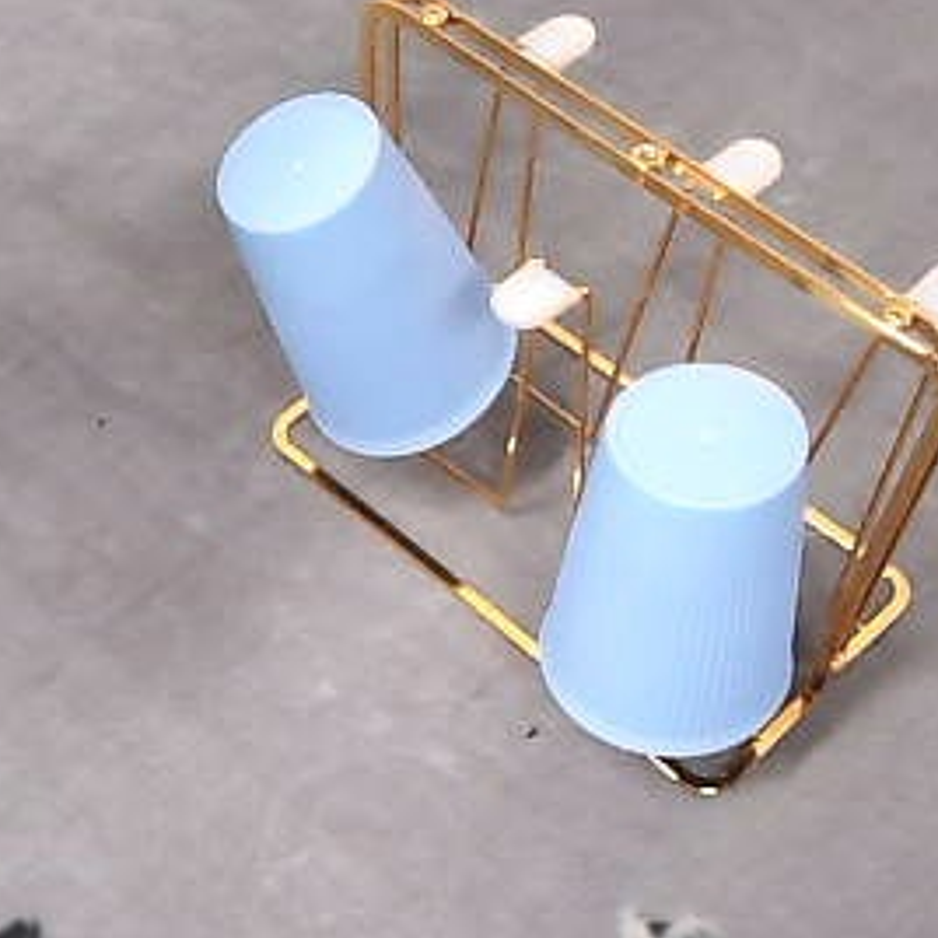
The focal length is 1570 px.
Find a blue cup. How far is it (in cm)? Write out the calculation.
Pixel: (372, 285)
Edges: (272, 317), (454, 227)
Size in pixels = √((454 - 272)² + (317 - 227)²) = 203 px
True size ≈ 6.0 cm
Distance from the camera = focal length · true size / size in pixels = 1570 · 6.0 / 203 = 46.4 cm
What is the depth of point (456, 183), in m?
0.698
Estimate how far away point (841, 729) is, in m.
0.555
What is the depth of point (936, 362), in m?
0.411
